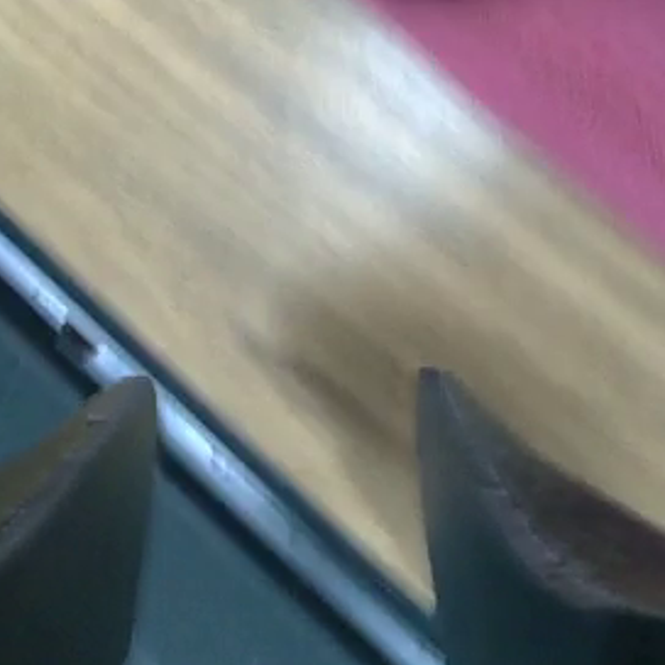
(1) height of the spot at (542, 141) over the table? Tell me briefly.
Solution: The spot at (542, 141) is 0.0 cm above the table.
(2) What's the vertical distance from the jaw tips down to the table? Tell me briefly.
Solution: To bring its tips level with the table, the hand must descend 2.5 cm.
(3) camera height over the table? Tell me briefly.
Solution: The lens's height over the table is 14.9 cm.
